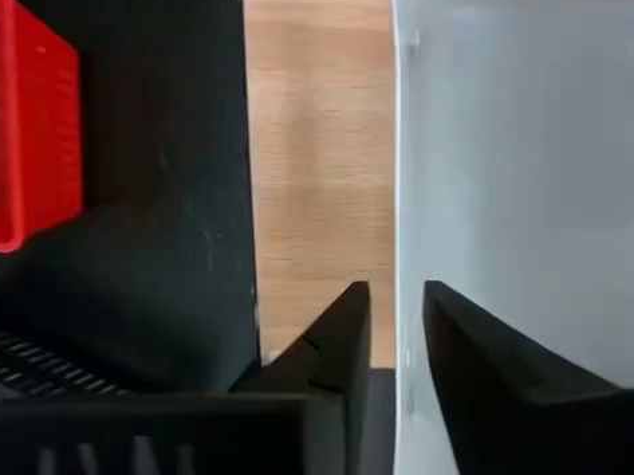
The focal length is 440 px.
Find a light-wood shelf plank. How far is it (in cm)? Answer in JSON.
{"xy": [321, 152], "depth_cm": 18.7}
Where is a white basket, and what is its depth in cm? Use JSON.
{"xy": [582, 193], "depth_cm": 18.1}
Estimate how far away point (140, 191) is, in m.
0.242
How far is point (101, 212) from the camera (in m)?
0.245
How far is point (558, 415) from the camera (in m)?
0.052
